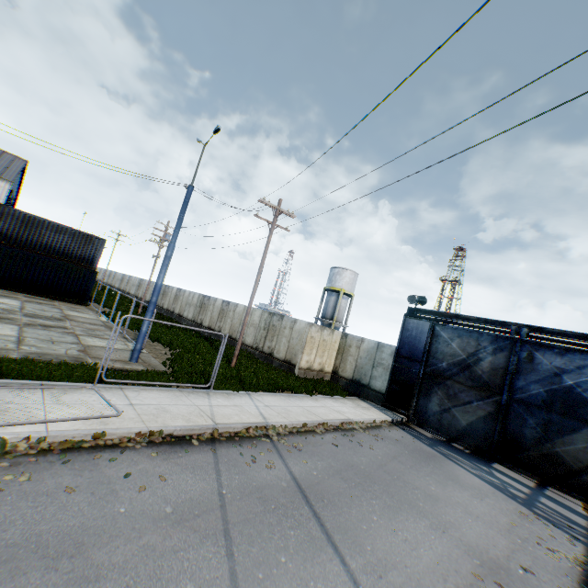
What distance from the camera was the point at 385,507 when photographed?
6.73 meters

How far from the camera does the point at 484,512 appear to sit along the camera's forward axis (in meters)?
7.89

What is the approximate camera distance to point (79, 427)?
240 inches

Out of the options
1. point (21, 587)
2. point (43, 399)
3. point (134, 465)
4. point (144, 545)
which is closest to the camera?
point (21, 587)

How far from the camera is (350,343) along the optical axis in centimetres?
1983

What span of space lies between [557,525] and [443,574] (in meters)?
6.05

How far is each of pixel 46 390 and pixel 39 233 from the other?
22.9 metres

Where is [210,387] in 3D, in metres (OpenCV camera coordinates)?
(-3.28, 3.67, 11.59)

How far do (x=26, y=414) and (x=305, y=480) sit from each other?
242 inches

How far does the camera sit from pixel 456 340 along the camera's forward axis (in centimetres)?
1544

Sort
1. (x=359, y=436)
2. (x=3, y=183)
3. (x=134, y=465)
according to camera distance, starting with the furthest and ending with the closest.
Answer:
1. (x=3, y=183)
2. (x=359, y=436)
3. (x=134, y=465)

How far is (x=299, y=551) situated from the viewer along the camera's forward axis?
4703 millimetres

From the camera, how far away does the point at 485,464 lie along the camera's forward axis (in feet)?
40.2

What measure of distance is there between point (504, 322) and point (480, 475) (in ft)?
23.8

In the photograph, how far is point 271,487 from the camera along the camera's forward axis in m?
6.26

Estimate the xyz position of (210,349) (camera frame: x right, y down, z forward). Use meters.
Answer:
(-5.22, 3.49, 18.47)

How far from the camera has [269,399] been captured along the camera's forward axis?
1216 centimetres

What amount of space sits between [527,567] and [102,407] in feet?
32.7

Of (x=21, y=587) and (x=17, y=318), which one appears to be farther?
(x=17, y=318)

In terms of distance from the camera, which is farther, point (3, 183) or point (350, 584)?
point (3, 183)

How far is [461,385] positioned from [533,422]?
2987mm

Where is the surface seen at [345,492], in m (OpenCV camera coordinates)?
(1.22, 4.66, 6.89)

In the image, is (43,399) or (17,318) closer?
(43,399)
